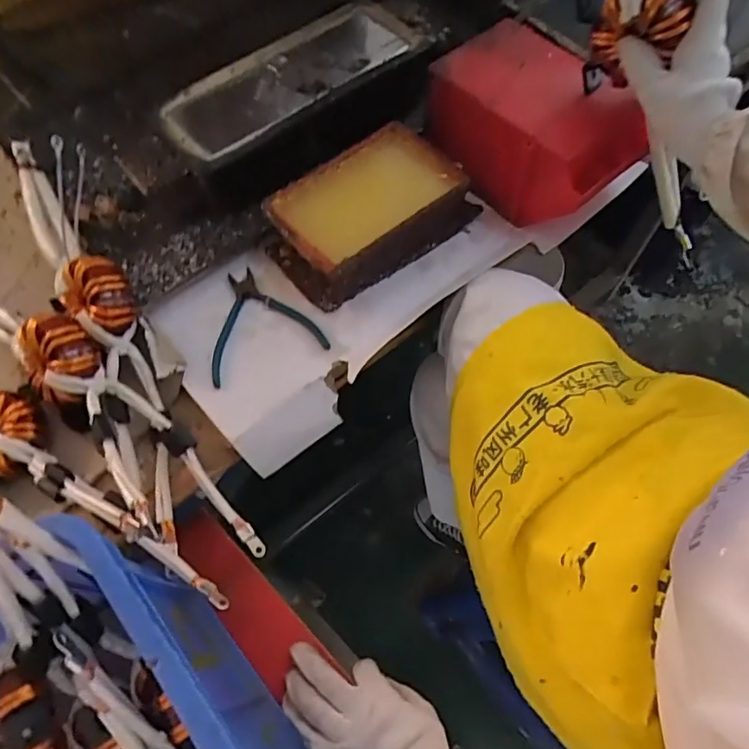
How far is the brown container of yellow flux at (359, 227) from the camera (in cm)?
61.2
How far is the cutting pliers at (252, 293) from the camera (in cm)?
59.6
